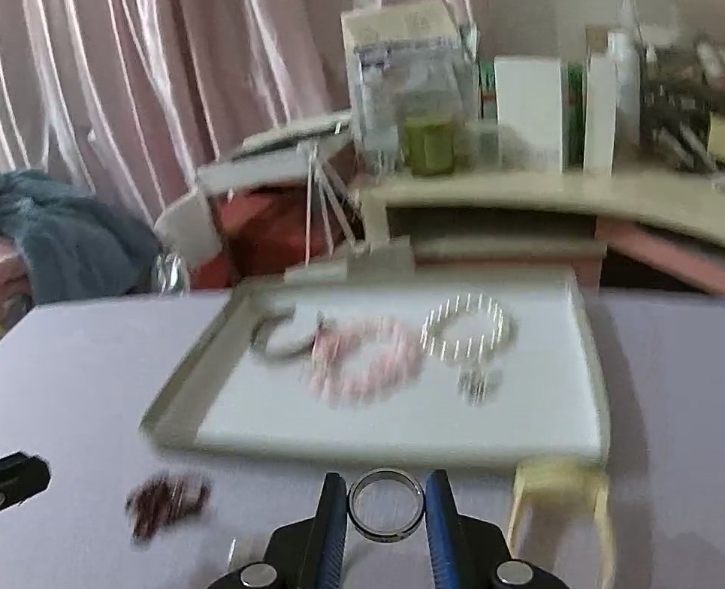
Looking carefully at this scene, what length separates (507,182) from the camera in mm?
672

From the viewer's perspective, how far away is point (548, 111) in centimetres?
64.3

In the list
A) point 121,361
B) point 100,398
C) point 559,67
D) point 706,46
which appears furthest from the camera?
point 706,46

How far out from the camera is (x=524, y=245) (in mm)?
694

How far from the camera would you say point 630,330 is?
1.049 feet

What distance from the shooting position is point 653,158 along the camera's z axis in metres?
0.719

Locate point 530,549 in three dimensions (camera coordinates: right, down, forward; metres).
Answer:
(0.083, 0.123, 0.191)

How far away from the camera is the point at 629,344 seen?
306 millimetres

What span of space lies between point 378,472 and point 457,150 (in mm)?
678

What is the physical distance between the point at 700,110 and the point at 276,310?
0.882m

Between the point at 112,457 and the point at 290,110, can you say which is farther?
the point at 290,110

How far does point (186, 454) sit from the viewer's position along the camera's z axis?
283mm

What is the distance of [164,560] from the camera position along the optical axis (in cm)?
21.8

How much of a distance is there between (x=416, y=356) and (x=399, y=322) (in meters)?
0.041

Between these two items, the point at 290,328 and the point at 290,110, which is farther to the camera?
the point at 290,110

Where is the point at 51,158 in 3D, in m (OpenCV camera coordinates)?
(-0.963, -0.465, 1.170)

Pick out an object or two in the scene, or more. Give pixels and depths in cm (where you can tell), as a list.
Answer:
- tray [595, 363]: 26.4 cm
- silver ring [386, 515]

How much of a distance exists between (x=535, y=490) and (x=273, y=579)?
16.2 centimetres
